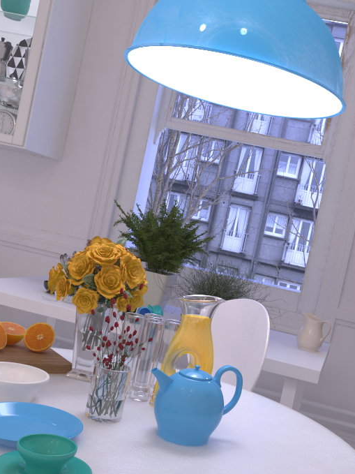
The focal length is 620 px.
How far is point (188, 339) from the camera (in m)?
1.369
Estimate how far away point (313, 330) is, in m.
2.648
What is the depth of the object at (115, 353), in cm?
123.9
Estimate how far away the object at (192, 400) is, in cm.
124.4
